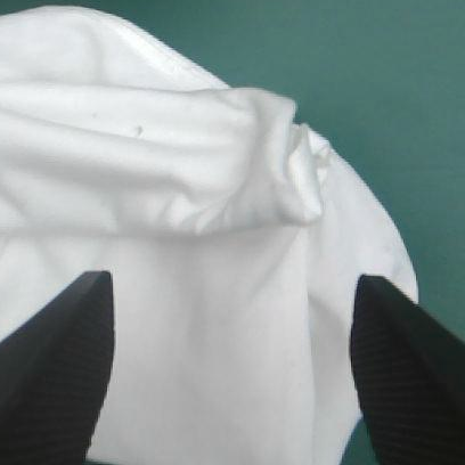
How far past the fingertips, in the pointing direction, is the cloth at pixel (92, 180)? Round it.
Approximately 3in.
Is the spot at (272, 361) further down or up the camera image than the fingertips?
Down.
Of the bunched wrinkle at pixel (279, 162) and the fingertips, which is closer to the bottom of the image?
The fingertips.
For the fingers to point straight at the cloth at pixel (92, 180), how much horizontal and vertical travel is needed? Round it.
2in left; 0in up.
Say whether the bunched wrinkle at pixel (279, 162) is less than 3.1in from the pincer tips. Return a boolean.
True
